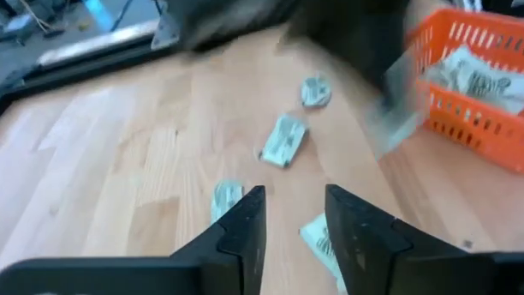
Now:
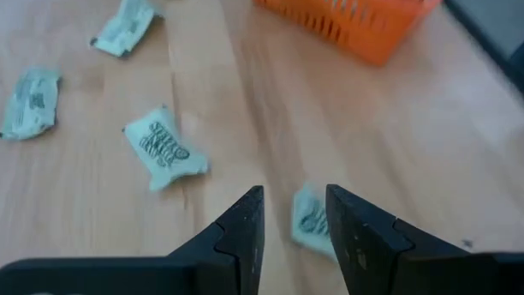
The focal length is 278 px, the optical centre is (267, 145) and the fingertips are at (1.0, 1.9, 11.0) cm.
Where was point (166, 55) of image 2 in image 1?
[318, 164]
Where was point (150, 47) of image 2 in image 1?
[304, 157]
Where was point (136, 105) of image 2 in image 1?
[304, 209]
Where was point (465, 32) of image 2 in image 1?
out of view
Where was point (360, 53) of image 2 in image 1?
[499, 160]
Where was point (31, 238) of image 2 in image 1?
out of view
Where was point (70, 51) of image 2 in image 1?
[244, 163]
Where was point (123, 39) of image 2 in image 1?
[283, 151]
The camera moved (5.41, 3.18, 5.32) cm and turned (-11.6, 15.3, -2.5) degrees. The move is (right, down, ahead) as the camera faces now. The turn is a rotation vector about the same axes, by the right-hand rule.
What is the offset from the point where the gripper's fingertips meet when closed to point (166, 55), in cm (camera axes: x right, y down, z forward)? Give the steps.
In image 1: (318, 164)
Lens distortion: small
Without the rotation = (318, 164) rotated by (11.6, -15.3, 2.5) degrees = (243, 108)
Disparity in x = 243 - 166 = 77 px
Pixels from centre = 243 - 267 = -24 px
Depth = (focal length · move right - pixels from centre · move ahead) / disparity = (278 · 5.41 - (-24) · 5.32) / 77 = (1503.98 - (-127.68)) / 77 = 1631.66 / 77 = 21.2 cm
Right of the camera = (x - centre x) · depth / focal length = (166 - 267) · 21.2 / 278 = -7.7 cm
Down from the camera = (y - centre y) · depth / focal length = (55 - 145) · 21.2 / 278 = -6.9 cm
Offset = (right, down, depth) - fingertips = (-7.7, -6.9, 21.2) - (1.0, 1.9, 11.0) = (-8.7, -8.8, 10.2) cm
Between the fingers? no
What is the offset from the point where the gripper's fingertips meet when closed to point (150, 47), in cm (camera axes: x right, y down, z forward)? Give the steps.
In image 1: (304, 157)
Lens distortion: small
Without the rotation = (304, 157) rotated by (11.6, -15.3, 2.5) degrees = (230, 100)
Disparity in x = 230 - 150 = 80 px
Pixels from centre = 230 - 267 = -37 px
Depth = (focal length · move right - pixels from centre · move ahead) / disparity = (278 · 5.41 - (-37) · 5.32) / 80 = (1503.98 - (-196.84)) / 80 = 1700.82 / 80 = 21.3 cm
Right of the camera = (x - centre x) · depth / focal length = (150 - 267) · 21.3 / 278 = -9.0 cm
Down from the camera = (y - centre y) · depth / focal length = (47 - 145) · 21.3 / 278 = -7.5 cm
Offset = (right, down, depth) - fingertips = (-9.0, -7.5, 21.3) - (1.0, 1.9, 11.0) = (-10.0, -9.4, 10.3) cm
Between the fingers? no
